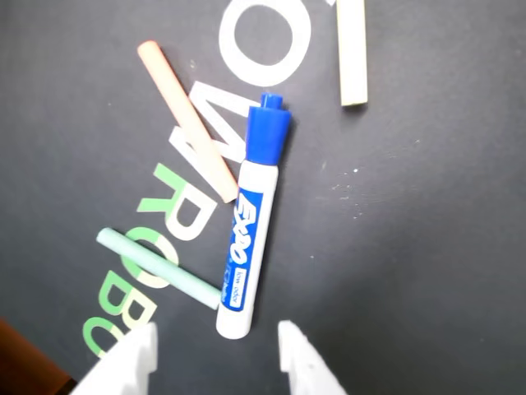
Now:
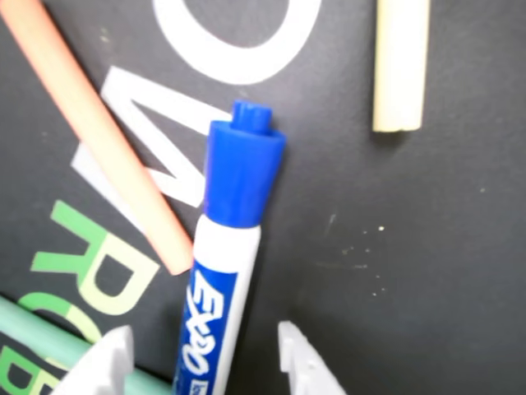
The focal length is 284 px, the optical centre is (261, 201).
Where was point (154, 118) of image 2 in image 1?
[218, 109]
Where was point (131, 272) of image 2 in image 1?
[199, 209]
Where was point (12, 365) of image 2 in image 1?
[113, 286]
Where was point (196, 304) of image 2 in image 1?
[240, 214]
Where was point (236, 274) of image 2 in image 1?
[263, 193]
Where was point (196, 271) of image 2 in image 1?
[240, 194]
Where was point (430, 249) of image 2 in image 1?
[388, 184]
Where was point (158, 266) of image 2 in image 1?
[216, 203]
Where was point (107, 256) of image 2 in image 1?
[185, 199]
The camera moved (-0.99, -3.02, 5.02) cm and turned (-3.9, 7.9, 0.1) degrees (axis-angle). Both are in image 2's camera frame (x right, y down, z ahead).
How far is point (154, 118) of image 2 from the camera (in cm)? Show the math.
Same point in image 1: (218, 109)
Lens distortion: small
With the camera's turn undone = (218, 109) rotated by (3.9, -7.9, -0.1) degrees = (175, 84)
Parallax in y = 84 − 118 = -34 px
Pixels from centre = 84 − 201 = -117 px
Depth = (focal length × move down − pixels from centre × move ahead) ÷ parallax = (284 × (-3.02) − (-117) × 5.02) ÷ (-34) = (-857.68 − (-587.34)) ÷ (-34) = -270.34 ÷ (-34) = 8.0 cm
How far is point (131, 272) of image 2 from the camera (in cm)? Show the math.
Same point in image 1: (199, 209)
Lens distortion: small
With the camera's turn undone = (199, 209) rotated by (3.9, -7.9, -0.1) degrees = (156, 190)
Parallax in y = 190 − 272 = -82 px
Pixels from centre = 190 − 201 = -11 px
Depth = (focal length × move down − pixels from centre × move ahead) ÷ parallax = (284 × (-3.02) − (-11) × 5.02) ÷ (-82) = (-857.68 − (-55.22)) ÷ (-82) = -802.46 ÷ (-82) = 9.8 cm
